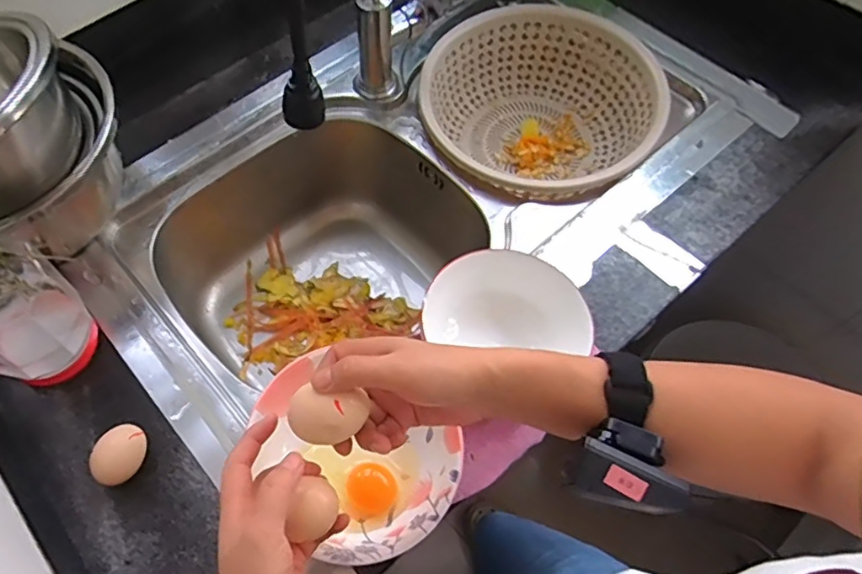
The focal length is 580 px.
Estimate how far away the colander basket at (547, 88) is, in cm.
76.9
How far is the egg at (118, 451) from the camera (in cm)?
51.7
